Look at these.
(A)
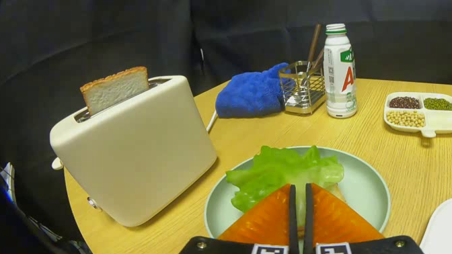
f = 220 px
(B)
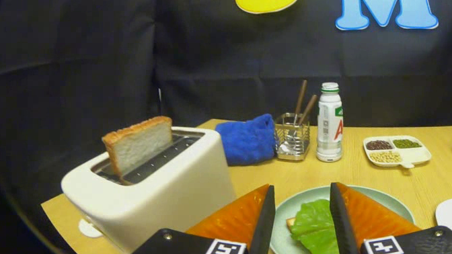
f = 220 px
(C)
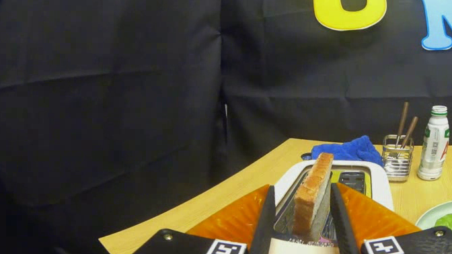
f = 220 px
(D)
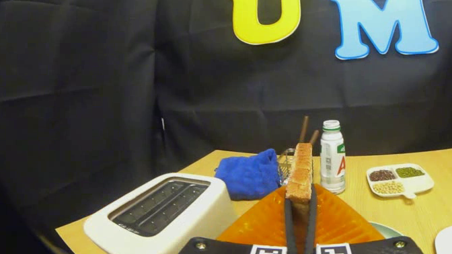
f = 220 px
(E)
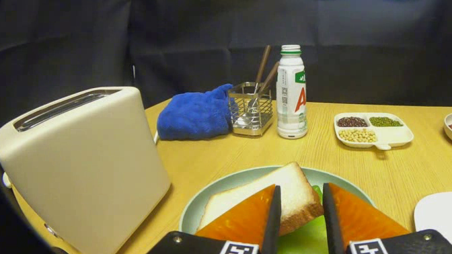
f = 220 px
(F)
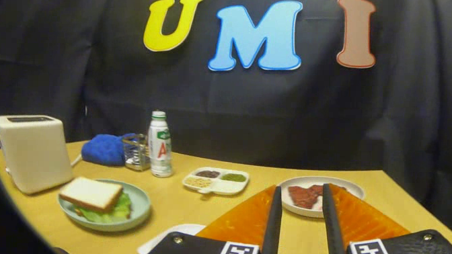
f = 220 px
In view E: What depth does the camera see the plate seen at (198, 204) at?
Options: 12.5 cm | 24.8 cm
24.8 cm
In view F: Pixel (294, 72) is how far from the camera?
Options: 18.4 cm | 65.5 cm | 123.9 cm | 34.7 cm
65.5 cm
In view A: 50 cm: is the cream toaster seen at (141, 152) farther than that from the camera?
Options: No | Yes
No
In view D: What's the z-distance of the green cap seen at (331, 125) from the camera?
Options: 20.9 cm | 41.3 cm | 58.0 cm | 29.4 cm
41.3 cm
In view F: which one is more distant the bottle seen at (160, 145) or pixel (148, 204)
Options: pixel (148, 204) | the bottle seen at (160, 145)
the bottle seen at (160, 145)
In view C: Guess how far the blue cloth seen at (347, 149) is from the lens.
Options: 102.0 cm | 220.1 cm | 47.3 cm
47.3 cm
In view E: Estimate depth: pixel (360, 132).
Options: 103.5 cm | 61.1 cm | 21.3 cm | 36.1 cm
36.1 cm
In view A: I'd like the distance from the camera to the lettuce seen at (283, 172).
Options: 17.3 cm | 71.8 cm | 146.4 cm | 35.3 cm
17.3 cm
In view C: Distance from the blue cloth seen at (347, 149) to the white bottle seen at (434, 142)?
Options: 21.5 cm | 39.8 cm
21.5 cm
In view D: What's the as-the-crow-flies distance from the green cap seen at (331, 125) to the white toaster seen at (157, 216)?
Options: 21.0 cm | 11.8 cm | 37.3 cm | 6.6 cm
37.3 cm
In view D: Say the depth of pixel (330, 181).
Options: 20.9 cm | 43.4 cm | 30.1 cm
43.4 cm
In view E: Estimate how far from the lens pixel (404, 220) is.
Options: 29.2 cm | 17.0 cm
17.0 cm
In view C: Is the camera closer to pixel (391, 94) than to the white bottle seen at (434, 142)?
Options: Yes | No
No
